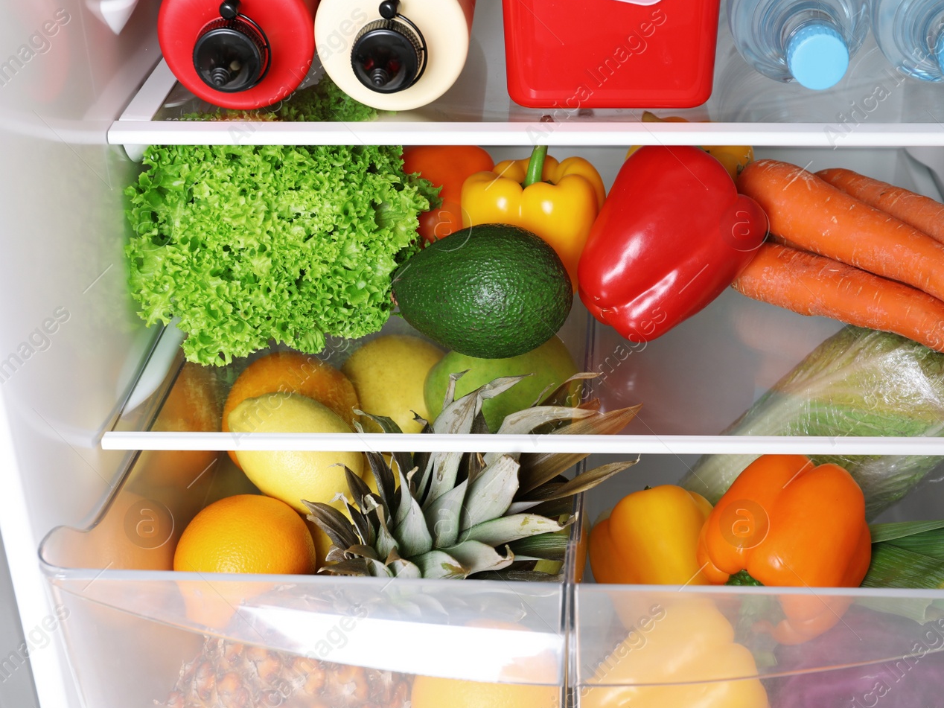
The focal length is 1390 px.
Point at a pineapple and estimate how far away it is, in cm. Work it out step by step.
Position in the image: (464, 496)
Edges: (319, 569), (639, 407)
Span in pixels = sqrt((639 - 319)^2 + (569 - 407)^2) = 359 px
True span ≈ 18.4 cm
Distance = focal length * true span / span in pixels = 1390 * 18.4 / 359 = 71.2 cm
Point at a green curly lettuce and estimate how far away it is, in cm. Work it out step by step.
Position in the image: (271, 242)
Edges: (128, 258), (435, 201)
Span in pixels = sqrt((435 - 128)^2 + (258 - 201)^2) = 312 px
True span ≈ 15.8 cm
Distance = focal length * true span / span in pixels = 1390 * 15.8 / 312 = 70.4 cm
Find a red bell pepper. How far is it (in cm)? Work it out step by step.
Position in the image: (667, 242)
Edges: (605, 323), (722, 165)
Span in pixels = sqrt((722 - 605)^2 + (323 - 165)^2) = 197 px
True span ≈ 10.3 cm
Distance = focal length * true span / span in pixels = 1390 * 10.3 / 197 = 72.7 cm
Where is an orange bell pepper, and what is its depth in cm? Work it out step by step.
Position in the image: (790, 540)
Edges: (747, 468), (837, 618)
Span in pixels = sqrt((837 - 747)^2 + (618 - 468)^2) = 175 px
True span ≈ 9.0 cm
Distance = focal length * true span / span in pixels = 1390 * 9.0 / 175 = 71.5 cm
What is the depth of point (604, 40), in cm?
65.4
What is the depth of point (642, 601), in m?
0.67
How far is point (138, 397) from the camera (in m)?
0.71
